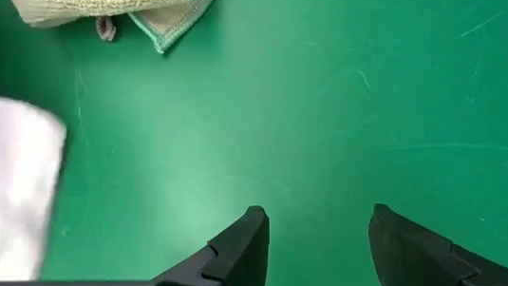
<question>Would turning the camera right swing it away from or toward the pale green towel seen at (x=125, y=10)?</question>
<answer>away from</answer>
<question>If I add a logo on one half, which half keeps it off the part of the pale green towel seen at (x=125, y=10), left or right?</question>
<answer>right</answer>
